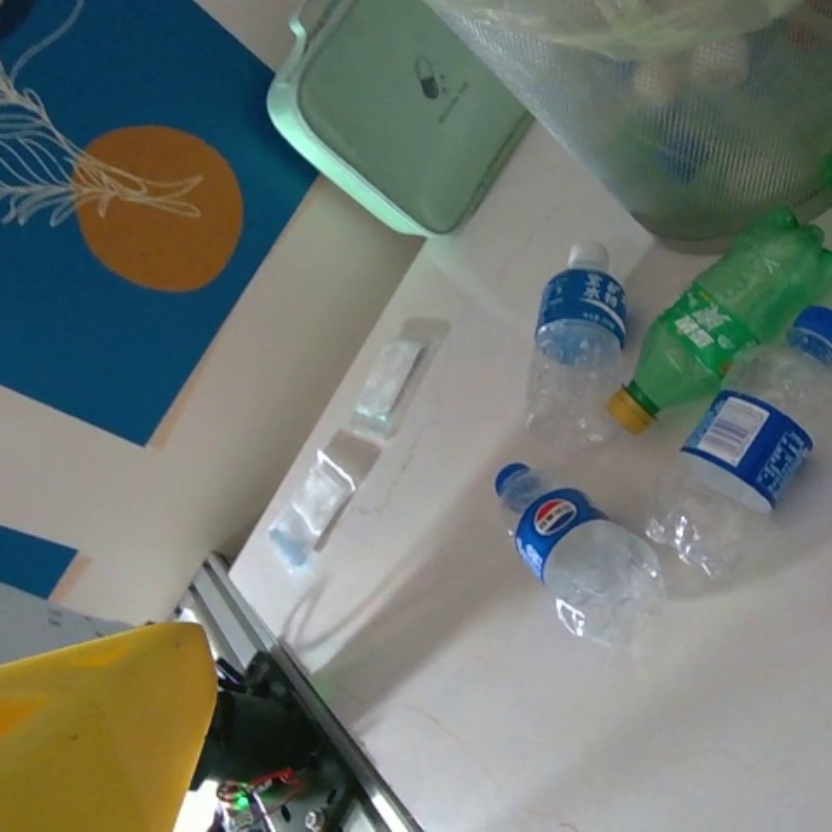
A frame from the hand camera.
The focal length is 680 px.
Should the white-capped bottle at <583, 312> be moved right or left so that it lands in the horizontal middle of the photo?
left
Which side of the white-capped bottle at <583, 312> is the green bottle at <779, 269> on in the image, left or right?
right
